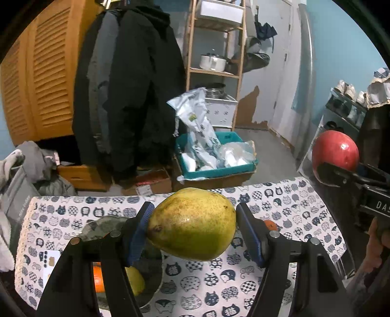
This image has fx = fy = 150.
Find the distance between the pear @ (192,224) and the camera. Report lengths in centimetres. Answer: The pear @ (192,224) sits about 8.3 cm away.
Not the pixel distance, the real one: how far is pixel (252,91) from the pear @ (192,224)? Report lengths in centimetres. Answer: Around 181.1 cm.
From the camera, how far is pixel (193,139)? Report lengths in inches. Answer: Around 23.7 in.
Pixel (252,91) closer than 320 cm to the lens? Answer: yes
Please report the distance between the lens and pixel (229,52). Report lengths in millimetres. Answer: The depth is 798 mm.
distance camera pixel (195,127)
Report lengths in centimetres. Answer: Pixel (195,127) sits about 56.2 cm away.
